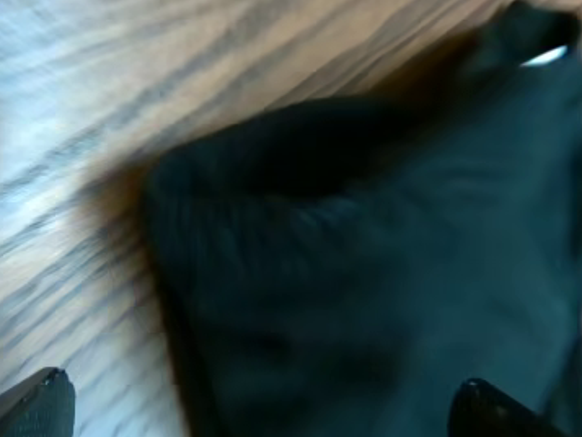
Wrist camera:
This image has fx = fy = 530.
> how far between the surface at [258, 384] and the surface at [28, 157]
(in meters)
Around 0.086 m
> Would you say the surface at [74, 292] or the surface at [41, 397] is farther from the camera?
The surface at [74, 292]
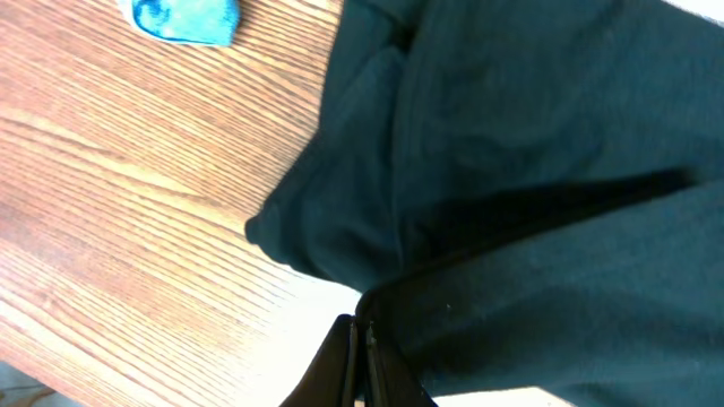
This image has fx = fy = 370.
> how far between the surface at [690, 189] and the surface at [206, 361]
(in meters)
Around 0.316 m
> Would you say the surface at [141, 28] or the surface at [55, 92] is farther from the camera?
The surface at [55, 92]
